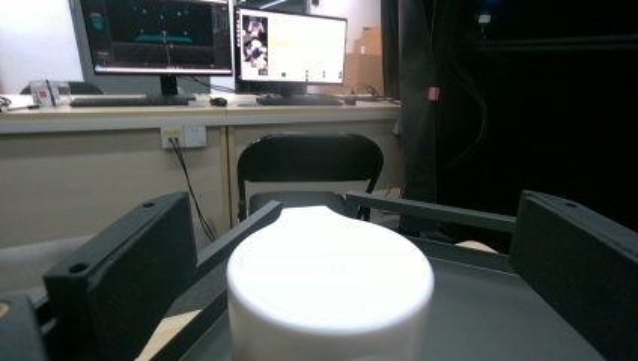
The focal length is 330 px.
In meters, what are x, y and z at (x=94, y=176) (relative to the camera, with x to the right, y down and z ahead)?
(-0.874, -0.019, 1.262)

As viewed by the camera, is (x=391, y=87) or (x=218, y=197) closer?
(x=218, y=197)

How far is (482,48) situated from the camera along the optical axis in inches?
51.50

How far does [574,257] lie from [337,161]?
3.244 ft

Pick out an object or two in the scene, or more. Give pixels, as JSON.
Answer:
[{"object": "lid", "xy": [328, 283]}]

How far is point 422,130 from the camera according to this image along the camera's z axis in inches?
59.18

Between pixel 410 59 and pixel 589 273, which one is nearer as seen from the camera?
pixel 589 273

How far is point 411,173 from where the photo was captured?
1584 millimetres

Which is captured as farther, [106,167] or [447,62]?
[447,62]

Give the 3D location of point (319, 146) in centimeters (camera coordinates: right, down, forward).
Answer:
(0.2, -10.8, 101.3)

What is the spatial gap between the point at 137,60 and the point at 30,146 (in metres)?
0.594

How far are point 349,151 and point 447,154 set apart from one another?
2.291ft

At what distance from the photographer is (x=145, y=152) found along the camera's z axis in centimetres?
132.1

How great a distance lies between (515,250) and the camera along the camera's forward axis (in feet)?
0.315

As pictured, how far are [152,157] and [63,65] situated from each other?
243.7 centimetres

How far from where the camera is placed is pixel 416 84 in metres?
1.487

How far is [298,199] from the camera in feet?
4.523

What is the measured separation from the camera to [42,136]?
3.769 ft
